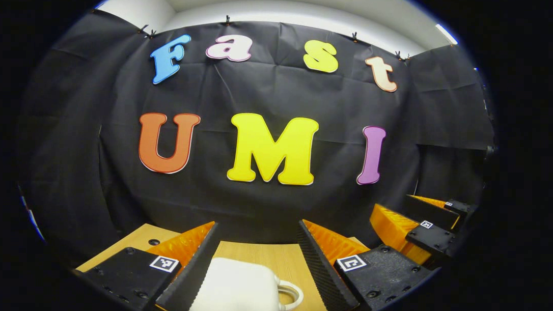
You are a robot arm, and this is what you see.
Euclidean point <148, 167>–point <258, 178> (m):
0.503
camera-to-point <182, 164> distance (m):
0.587
Euclidean point <182, 164>–point <298, 157> (m):
0.475
camera-to-point <285, 214> distance (m):
0.639
depth at point <148, 167> (m):
0.561
depth of point <143, 210> (m):
0.551
Euclidean point <143, 210>–point <300, 214> (m):
0.748
